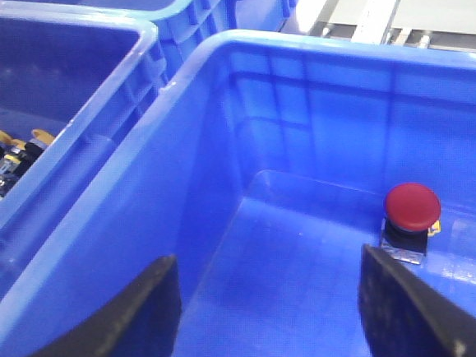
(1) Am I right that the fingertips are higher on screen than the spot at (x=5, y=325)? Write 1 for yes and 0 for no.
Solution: 1.
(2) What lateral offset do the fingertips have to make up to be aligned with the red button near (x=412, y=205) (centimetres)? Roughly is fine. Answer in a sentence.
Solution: Centering the tool tip on the red button near (x=412, y=205) calls for a sideways translation of 10 centimetres to the right.
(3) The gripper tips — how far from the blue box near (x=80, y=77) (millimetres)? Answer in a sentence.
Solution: The Euclidean distance from the gripper fingertips to the blue box near (x=80, y=77) is 362 millimetres.
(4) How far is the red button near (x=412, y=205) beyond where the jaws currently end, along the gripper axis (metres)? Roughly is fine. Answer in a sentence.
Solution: Counting only the direction the gripper points, the red button near (x=412, y=205) is ahead of the jaw tips by 0.15 metres.
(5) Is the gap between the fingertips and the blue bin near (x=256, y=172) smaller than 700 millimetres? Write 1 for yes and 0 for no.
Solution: 1
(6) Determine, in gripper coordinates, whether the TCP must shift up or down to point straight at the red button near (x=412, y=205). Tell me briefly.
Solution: You'd move down.
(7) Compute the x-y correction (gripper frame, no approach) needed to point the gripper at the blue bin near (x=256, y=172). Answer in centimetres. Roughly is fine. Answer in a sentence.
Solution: It's 1 centimetre to the left and 7 centimetres down in the gripper's frame.
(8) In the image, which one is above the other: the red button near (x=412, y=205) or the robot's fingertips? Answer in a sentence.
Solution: In the image, the red button near (x=412, y=205) is above the robot's fingertips.
